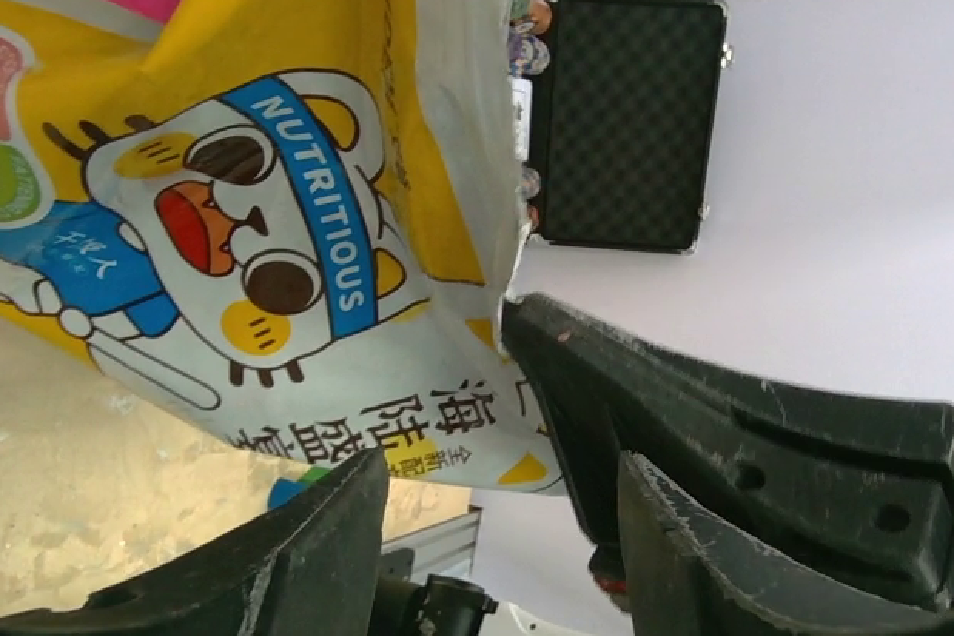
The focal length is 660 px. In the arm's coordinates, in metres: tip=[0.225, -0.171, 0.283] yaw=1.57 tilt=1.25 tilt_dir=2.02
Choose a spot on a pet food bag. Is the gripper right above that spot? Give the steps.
Pet food bag: pixel (211, 191)
Going straight down, the gripper lands: left of the picture
Offset right in the picture ≈ 0.041 m
Offset up in the picture ≈ 0.045 m
Picture right, in the arm's axes = (cos(yaw), sin(yaw)) = (cos(1.57), sin(1.57)) = (0.001, 1.000)
Picture up, in the arm's axes = (-sin(yaw), cos(yaw)) = (-1.000, 0.001)
Move = offset right × picture right + offset up × picture up = 0.041 × (0.001, 1.000) + 0.045 × (-1.000, 0.001) = (-0.045, 0.041) m
Target = tip + move = (0.225, -0.171) + (-0.045, 0.041) = (0.180, -0.130) m
Distance to move = √((-0.045)² + 0.041²) = 0.061 m
Lined up (within 0.02 m)? 0.061 ≥ 0.02, so no
